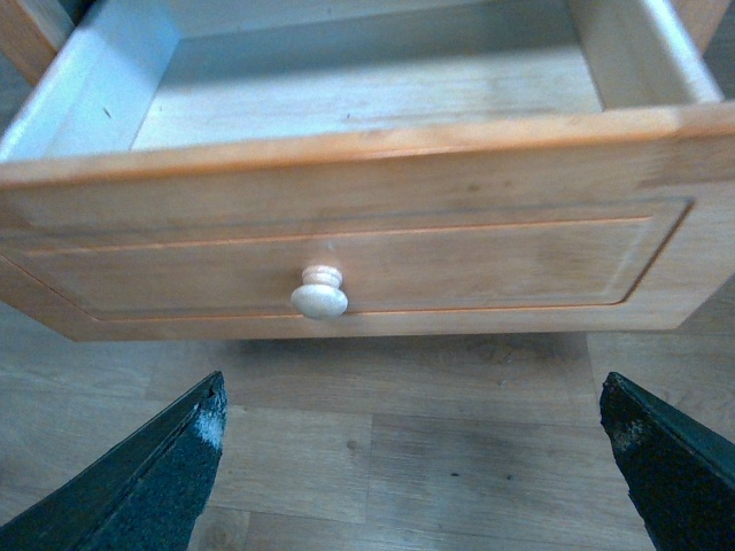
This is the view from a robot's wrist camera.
Question: Point to a knob, then give the depth in mm. Don't guess: give null if it isn't shown.
Answer: 319,294, 194 millimetres

Question: Depth to pixel 199,71, please. In mm, please.
Answer: 370

Question: Pixel 320,395 from pixel 616,294, distance? In mm, please.
Answer: 380

